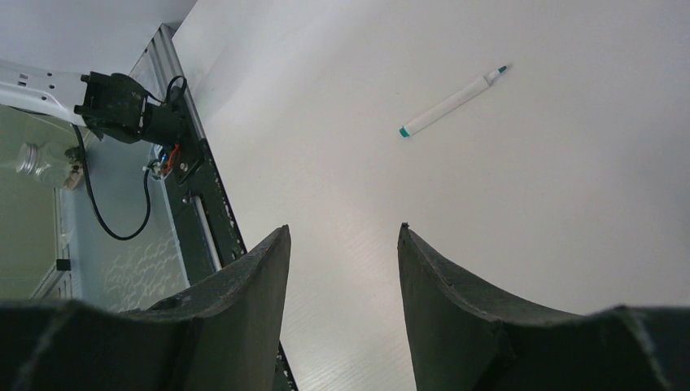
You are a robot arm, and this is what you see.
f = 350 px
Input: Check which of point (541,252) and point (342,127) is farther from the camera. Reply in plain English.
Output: That's point (342,127).
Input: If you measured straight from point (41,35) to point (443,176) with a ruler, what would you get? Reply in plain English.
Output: Looks like 0.819 metres.
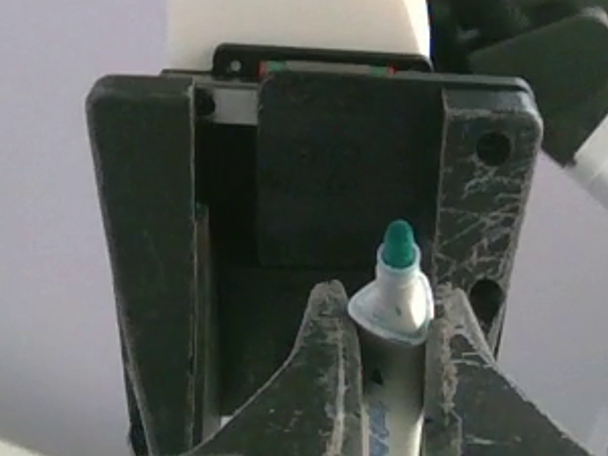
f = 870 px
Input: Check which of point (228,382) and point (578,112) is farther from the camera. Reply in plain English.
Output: That's point (578,112).
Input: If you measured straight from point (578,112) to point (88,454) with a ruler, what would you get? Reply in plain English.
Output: Looks like 0.659 metres.
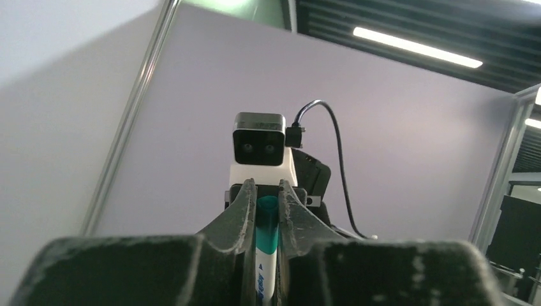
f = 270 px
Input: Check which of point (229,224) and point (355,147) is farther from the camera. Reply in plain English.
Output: That's point (355,147).
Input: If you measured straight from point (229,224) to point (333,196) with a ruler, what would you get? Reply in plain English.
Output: Looks like 0.691 metres.
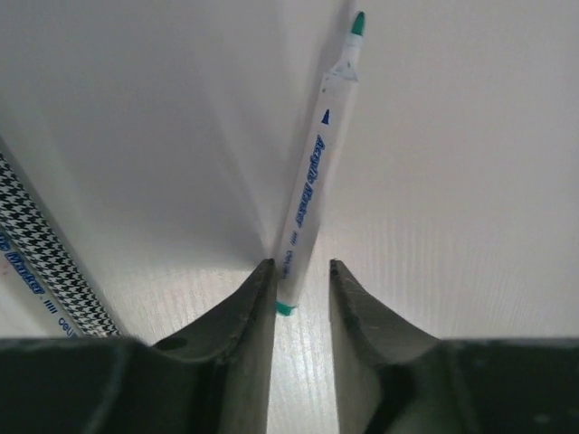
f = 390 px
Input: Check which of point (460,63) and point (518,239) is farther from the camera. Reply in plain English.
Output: That's point (518,239).
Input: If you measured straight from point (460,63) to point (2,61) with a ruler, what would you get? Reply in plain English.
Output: Looks like 0.144 metres.
